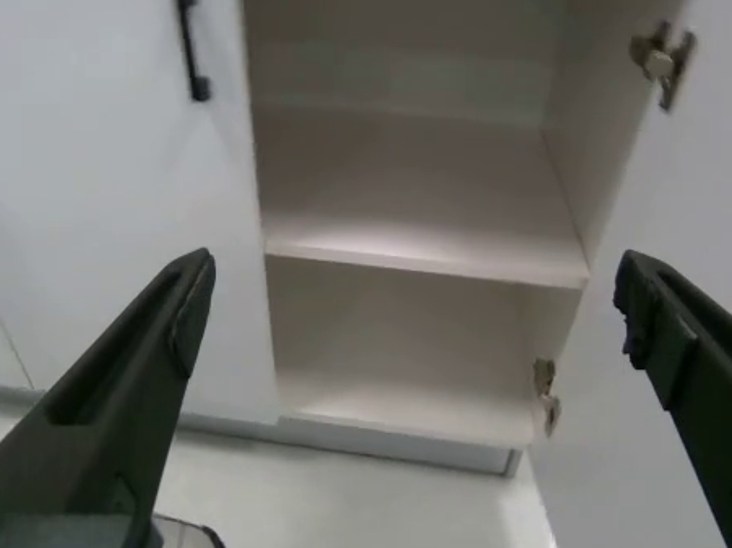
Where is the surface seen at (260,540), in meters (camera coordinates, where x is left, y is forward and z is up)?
(0.149, 0.739, -0.376)

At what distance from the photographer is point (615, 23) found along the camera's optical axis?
565 millimetres

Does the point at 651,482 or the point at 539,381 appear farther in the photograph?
the point at 539,381

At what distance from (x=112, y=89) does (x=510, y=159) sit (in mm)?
554

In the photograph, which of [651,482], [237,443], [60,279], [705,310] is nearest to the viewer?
[705,310]

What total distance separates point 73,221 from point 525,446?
64.5cm

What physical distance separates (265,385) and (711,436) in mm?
681

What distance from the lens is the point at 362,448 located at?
2.694 ft

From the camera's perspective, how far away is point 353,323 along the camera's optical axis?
0.88m

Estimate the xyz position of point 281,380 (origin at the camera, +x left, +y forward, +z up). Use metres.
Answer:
(0.127, 0.794, -0.161)

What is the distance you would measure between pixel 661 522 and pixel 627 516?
0.06 metres

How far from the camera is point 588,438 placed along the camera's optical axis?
0.56 meters

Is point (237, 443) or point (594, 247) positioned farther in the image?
point (237, 443)

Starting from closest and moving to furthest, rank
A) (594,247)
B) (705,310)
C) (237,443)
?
1. (705,310)
2. (594,247)
3. (237,443)

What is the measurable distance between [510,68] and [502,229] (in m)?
0.39

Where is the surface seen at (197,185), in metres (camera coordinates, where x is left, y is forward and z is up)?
(0.180, 0.567, 0.093)

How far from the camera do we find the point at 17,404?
91.0 centimetres

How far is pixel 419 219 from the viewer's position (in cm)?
66.2

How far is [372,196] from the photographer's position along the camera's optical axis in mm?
707

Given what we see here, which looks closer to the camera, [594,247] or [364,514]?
[594,247]

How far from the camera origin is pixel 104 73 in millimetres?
513

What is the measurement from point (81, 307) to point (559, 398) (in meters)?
0.62

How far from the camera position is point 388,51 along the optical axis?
91.1 centimetres
